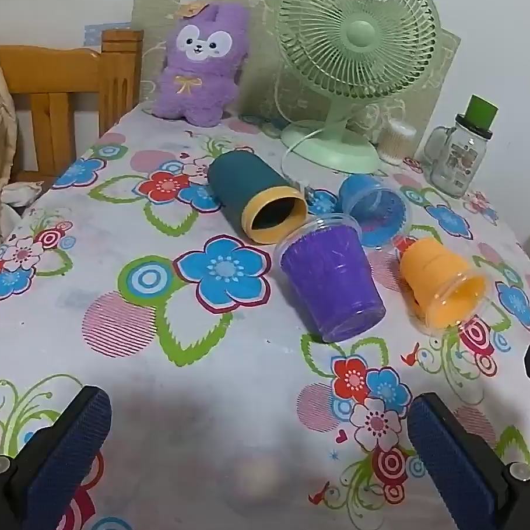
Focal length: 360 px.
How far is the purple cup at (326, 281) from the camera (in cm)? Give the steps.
Physical size: about 5.9 cm
Edge pixels: (300, 298), (366, 257)
Size in pixels = sqrt((366 - 300)^2 + (298 - 257)^2) = 78 px
Depth = focal length * physical size / size in pixels = 360 * 5.9 / 78 = 27.2 cm
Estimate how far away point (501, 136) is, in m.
0.60
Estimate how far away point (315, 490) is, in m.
0.19
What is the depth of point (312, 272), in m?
0.25
